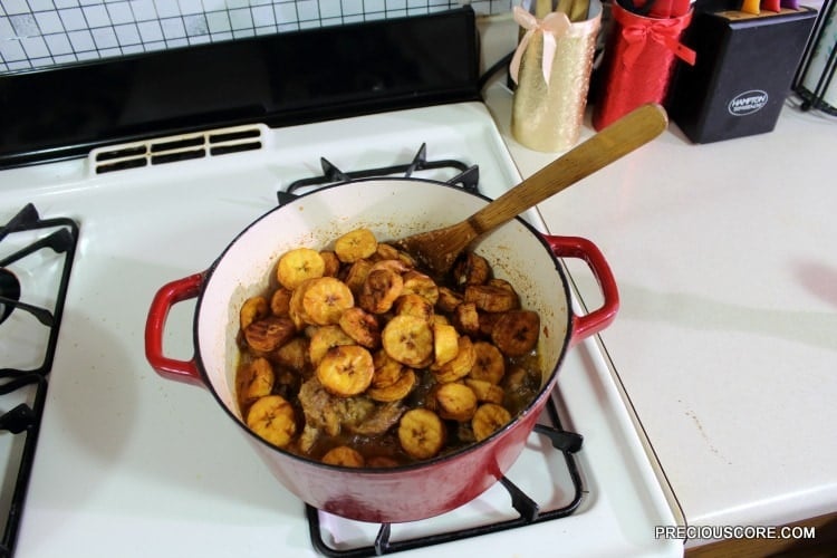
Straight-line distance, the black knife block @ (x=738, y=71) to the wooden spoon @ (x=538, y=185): 339 millimetres.
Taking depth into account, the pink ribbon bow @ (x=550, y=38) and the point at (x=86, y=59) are 483 millimetres apart.
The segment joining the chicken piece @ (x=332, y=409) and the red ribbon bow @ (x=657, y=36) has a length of 496 millimetres.
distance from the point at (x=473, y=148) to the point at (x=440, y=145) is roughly 37 millimetres
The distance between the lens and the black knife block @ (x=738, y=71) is 953 millimetres.
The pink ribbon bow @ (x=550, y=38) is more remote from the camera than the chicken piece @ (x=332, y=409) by 168 millimetres.
